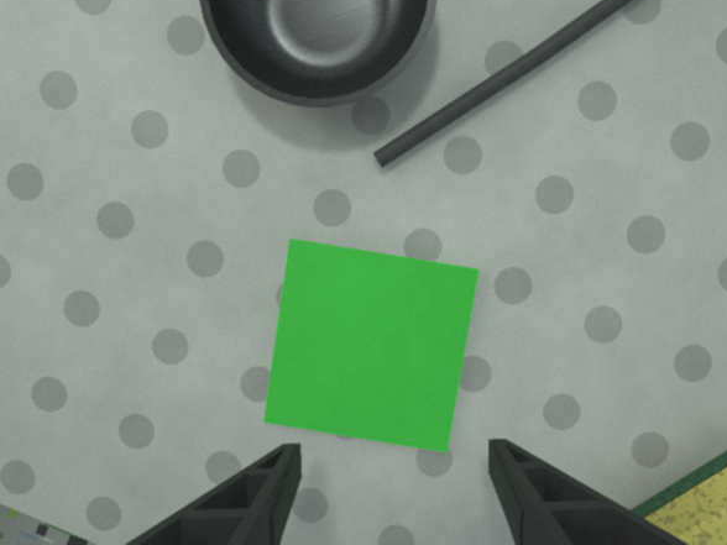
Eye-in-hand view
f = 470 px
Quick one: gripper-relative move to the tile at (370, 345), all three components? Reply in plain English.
0.4 in to the left, 1.1 in up and 1.3 in forward in the gripper frame.
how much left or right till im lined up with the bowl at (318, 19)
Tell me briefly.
I'd say 1.1 in to the left.
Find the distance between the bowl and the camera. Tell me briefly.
It's 6.8 in away.
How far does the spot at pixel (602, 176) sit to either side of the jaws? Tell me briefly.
Roughly 3.1 in to the right.
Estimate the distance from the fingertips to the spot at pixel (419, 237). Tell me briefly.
roughly 3.1 in
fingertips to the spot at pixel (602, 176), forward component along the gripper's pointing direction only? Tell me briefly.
It's 1.2 in.
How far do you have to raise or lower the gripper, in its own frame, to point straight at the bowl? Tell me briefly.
About 5.9 in up.
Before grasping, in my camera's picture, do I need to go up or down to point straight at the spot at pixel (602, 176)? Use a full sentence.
Shift up, then it points at the spot at pixel (602, 176).
